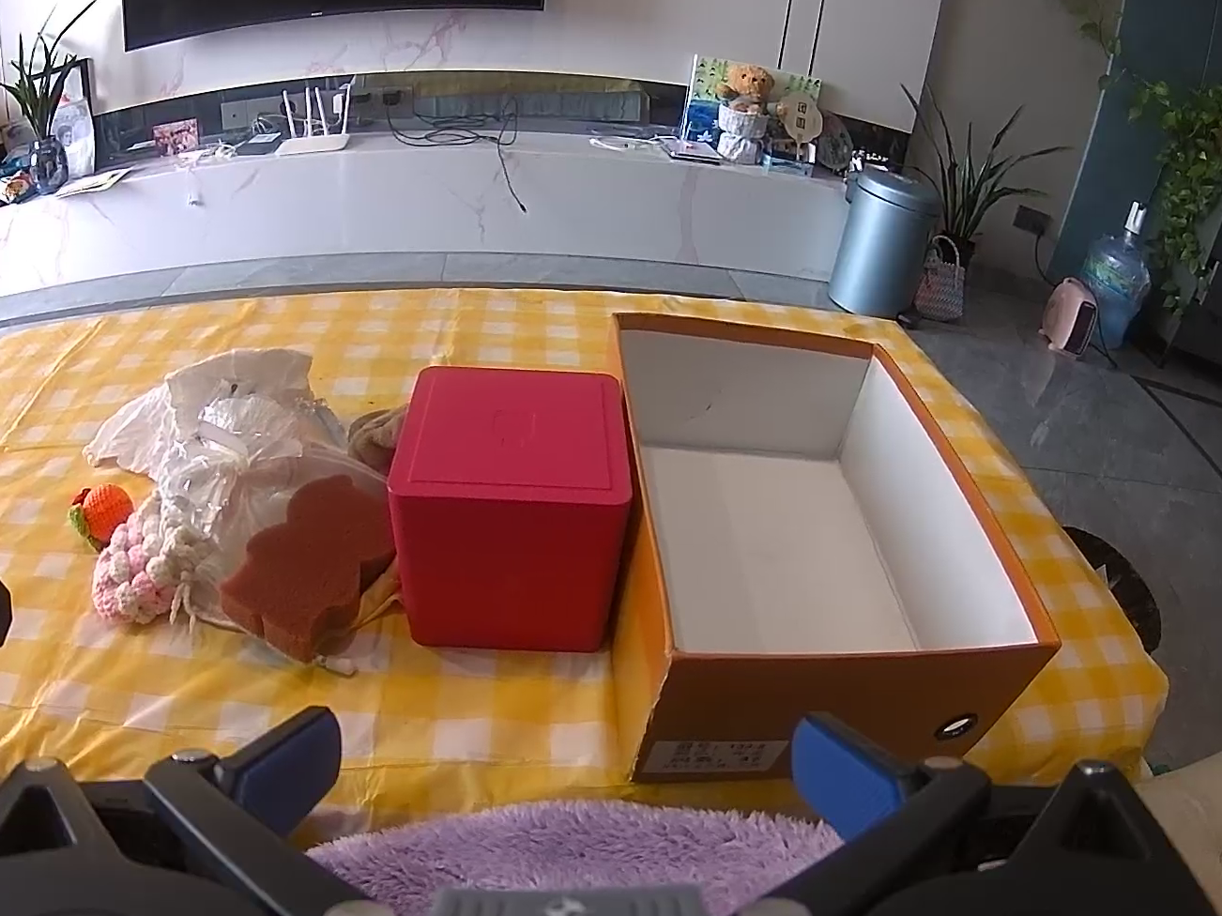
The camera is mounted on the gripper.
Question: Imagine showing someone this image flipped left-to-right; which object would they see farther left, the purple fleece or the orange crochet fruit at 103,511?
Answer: the purple fleece

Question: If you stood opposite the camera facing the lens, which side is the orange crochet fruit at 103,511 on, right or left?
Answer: right

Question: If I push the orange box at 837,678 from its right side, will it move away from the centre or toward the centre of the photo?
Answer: toward the centre

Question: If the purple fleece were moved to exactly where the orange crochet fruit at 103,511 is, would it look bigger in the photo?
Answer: no

